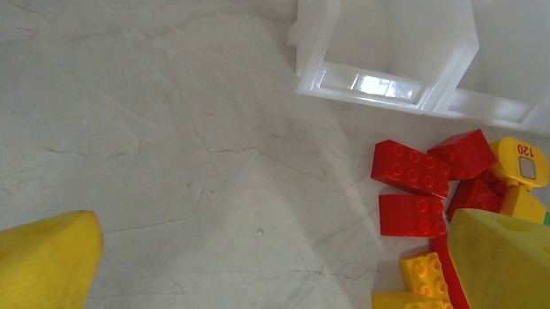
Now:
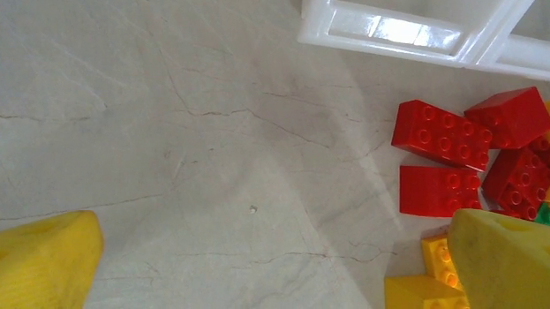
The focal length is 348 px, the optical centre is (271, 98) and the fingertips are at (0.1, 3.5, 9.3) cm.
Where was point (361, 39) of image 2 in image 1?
[344, 91]
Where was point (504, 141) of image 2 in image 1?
[460, 173]
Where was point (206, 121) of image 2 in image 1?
[220, 157]
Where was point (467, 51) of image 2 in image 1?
[425, 101]
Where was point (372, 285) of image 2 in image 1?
[362, 299]
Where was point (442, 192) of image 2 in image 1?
[414, 215]
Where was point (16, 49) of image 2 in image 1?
[69, 97]
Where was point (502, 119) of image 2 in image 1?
[457, 155]
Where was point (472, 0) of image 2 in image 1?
[426, 62]
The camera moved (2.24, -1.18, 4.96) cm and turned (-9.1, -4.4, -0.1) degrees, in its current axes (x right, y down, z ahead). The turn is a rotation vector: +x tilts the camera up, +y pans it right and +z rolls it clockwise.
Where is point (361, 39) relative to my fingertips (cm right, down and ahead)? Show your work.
In image 1: (344, 91)
Lens distortion: small
With the camera's turn undone = (344, 91) rotated by (9.1, 4.4, 0.1) degrees = (374, 34)
Disparity in x = 374 - 361 = 13 px
Pixels from centre = 374 - 271 = 103 px
Depth = (focal length * move right - pixels from centre * move ahead) / disparity = (348 * 2.24 - 103 * 4.96) / 13 = (779.52 - 510.88) / 13 = 268.64 / 13 = 20.7 cm
Right of the camera = (x - centre x) * depth / focal length = (361 - 271) * 20.7 / 348 = 5.4 cm
Down from the camera = (y - centre y) * depth / focal length = (39 - 98) * 20.7 / 348 = -3.5 cm
From the fingertips = (right, down, depth) - fingertips = (5.4, -3.5, 20.7) - (0.1, 3.5, 9.3) = (5.3, -7.0, 11.4) cm
If I closed now, would that point be between the fingertips? no
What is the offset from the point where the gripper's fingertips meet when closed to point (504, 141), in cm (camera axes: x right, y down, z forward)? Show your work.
In image 1: (460, 173)
Lens distortion: small
With the camera's turn undone = (460, 173) rotated by (9.1, 4.4, 0.1) degrees = (491, 119)
Disparity in y = 119 - 141 = -22 px
Pixels from centre = 119 - 98 = 21 px
Depth = (focal length * move down - pixels from centre * move ahead) / disparity = (348 * (-1.18) - 21 * 4.96) / (-22) = (-410.64 - 104.16) / (-22) = -514.8 / (-22) = 23.4 cm
Right of the camera ~ 15.9 cm
Down from the camera ~ 3.0 cm
From the fingertips = (right, down, depth) - fingertips = (15.9, 3.0, 23.4) - (0.1, 3.5, 9.3) = (15.8, -0.5, 14.1) cm
If I closed now, would that point be between the fingertips? no
